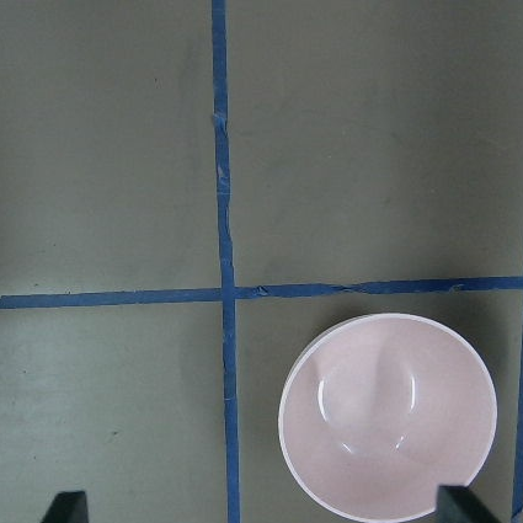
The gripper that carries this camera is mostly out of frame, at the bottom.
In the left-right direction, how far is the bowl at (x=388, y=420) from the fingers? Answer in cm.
For the bowl at (x=388, y=420): 12.5 centimetres right.
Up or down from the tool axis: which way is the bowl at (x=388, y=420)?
You'd move down.
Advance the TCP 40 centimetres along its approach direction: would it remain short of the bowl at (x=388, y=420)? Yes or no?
No
